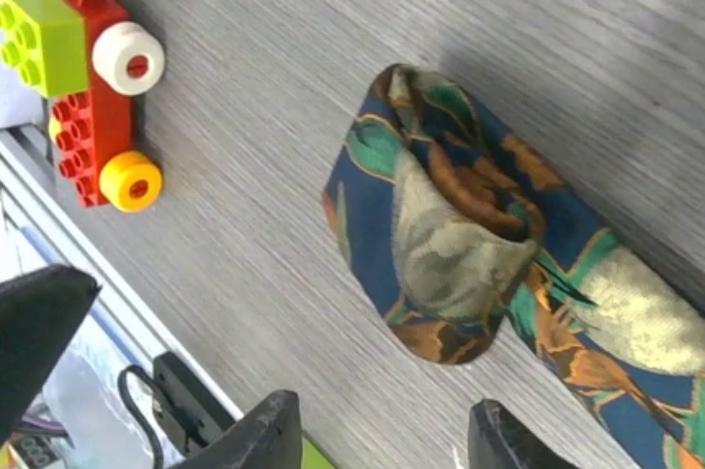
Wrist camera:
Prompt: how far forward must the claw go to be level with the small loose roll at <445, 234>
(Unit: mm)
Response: 31 mm

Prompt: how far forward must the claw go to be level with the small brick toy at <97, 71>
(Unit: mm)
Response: 189 mm

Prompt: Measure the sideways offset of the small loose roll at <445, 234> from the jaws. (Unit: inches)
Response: Right 0.5 in

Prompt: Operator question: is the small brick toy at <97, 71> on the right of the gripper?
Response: No

